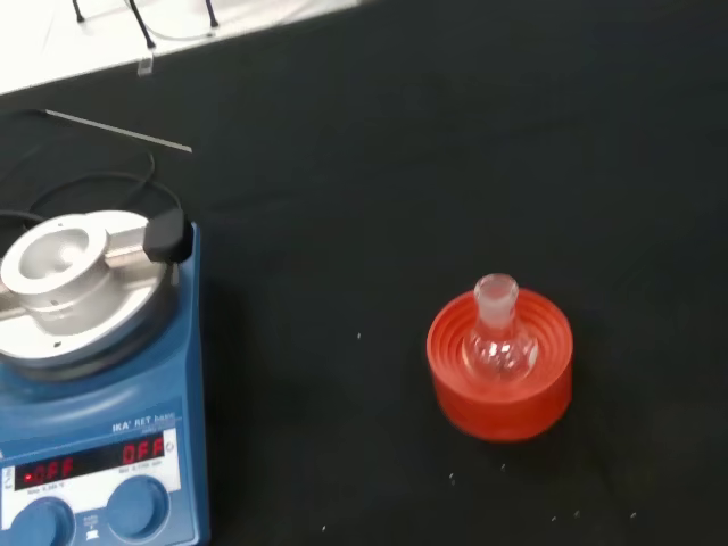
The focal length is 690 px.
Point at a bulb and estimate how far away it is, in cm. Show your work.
Location: (498, 347)
Opposite edges: (500, 274), (500, 379)
Size in pixels = 379 - 274 = 105 px
Real size ≈ 6.9 cm
Depth = focal length · real size / size in pixels = 690 · 6.9 / 105 = 45.3 cm
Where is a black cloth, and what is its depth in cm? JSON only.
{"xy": [395, 152], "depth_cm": 69.3}
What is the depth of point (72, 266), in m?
0.480
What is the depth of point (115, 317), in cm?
48.1
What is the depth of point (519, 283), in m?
0.550
